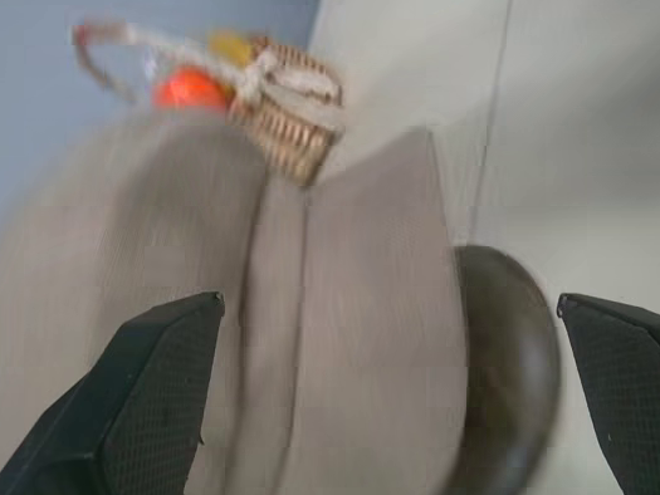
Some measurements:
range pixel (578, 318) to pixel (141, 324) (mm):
79
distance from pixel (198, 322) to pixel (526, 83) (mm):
296
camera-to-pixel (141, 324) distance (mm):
78
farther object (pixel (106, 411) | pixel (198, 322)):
pixel (198, 322)
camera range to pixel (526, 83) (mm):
316
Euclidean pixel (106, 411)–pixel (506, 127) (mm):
310
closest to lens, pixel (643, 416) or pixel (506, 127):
pixel (643, 416)
